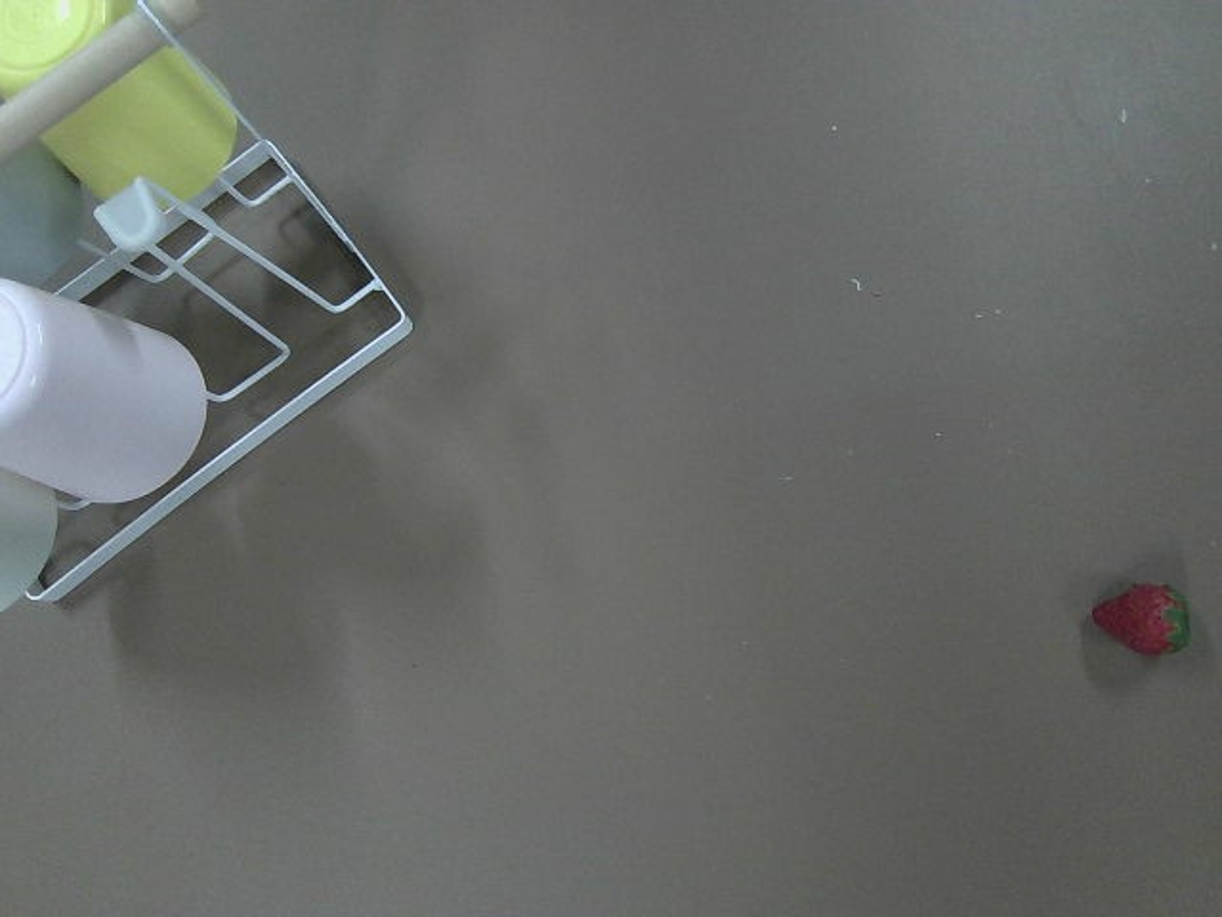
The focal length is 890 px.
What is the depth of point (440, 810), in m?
0.406
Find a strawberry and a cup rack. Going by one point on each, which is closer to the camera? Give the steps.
Strawberry: at (1148, 616), depth ~ 37.6 cm
Cup rack: at (231, 281), depth ~ 46.7 cm
Compare the depths: 37.6 < 46.7
Closer: strawberry
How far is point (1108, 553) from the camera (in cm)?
40.9
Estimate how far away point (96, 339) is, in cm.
31.4
